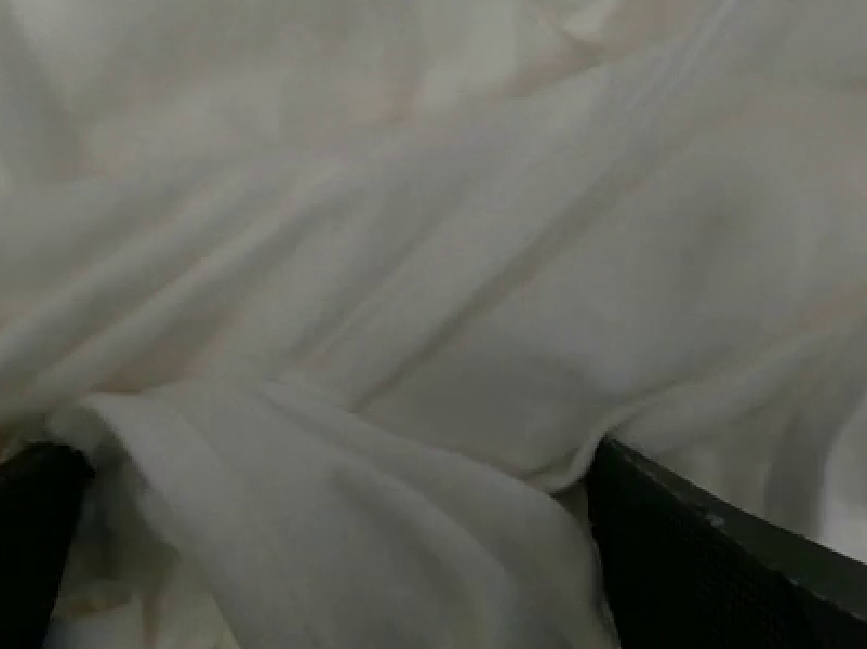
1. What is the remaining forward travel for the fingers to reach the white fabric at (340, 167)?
15 mm
